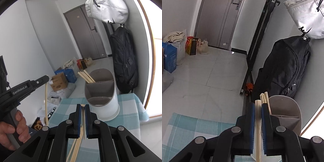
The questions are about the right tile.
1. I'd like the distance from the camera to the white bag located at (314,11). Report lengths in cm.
30.3 cm.
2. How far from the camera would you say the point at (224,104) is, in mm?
1057 mm.
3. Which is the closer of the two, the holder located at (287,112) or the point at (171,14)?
The holder located at (287,112).
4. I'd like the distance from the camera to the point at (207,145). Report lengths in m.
0.071 m.
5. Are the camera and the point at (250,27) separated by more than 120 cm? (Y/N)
Y.
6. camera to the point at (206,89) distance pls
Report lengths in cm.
117.1 cm.
